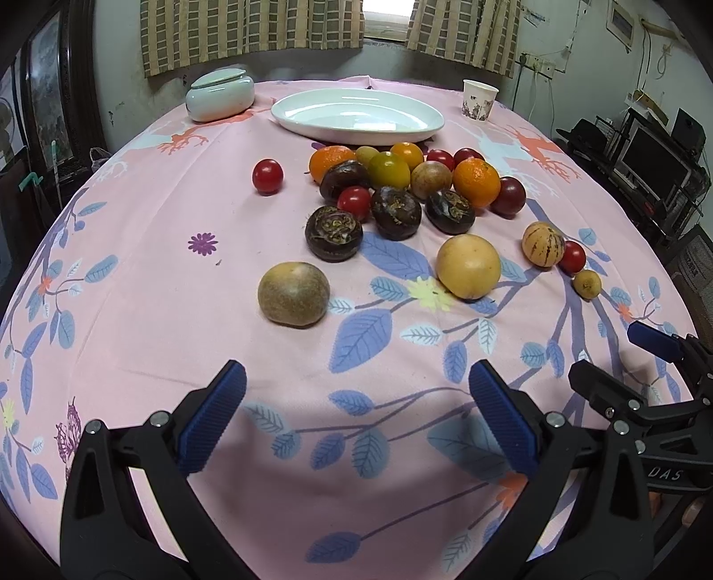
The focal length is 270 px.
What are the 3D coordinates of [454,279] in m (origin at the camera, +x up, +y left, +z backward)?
(0.003, -0.063, -0.170)

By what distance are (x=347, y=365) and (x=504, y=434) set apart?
89 mm

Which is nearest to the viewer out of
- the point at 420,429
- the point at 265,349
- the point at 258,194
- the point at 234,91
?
the point at 420,429

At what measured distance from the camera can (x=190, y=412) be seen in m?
0.070

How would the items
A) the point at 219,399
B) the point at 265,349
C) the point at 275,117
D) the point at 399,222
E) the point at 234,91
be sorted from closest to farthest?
the point at 219,399 → the point at 265,349 → the point at 399,222 → the point at 275,117 → the point at 234,91

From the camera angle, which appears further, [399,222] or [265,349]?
[399,222]

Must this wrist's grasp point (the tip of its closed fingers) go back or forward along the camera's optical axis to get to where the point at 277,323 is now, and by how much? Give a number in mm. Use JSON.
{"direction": "forward", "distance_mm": 26}

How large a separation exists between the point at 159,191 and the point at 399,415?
0.317 meters

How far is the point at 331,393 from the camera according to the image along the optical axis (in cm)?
13.2

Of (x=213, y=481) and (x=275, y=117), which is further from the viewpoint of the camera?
(x=275, y=117)

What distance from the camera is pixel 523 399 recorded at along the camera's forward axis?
0.075 metres

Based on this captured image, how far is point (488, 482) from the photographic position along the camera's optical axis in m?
0.100

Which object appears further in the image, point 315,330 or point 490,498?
point 315,330

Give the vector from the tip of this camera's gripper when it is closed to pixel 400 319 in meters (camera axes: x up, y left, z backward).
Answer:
(0.013, -0.026, -0.033)

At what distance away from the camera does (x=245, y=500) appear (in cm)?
9.2

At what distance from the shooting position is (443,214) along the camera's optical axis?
0.681 ft

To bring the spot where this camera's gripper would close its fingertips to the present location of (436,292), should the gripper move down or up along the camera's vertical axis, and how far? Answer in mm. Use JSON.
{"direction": "up", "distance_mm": 29}

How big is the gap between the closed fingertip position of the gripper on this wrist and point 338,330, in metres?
0.029

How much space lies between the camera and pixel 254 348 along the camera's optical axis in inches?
5.71

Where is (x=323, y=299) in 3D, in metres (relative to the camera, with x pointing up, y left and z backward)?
(-0.009, 0.019, -0.151)

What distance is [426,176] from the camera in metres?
0.226

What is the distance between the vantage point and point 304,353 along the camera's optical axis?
146 millimetres

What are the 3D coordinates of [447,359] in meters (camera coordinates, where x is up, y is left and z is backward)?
(-0.044, -0.052, -0.149)

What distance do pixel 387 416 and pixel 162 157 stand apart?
1.361 feet

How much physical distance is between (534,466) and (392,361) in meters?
0.098
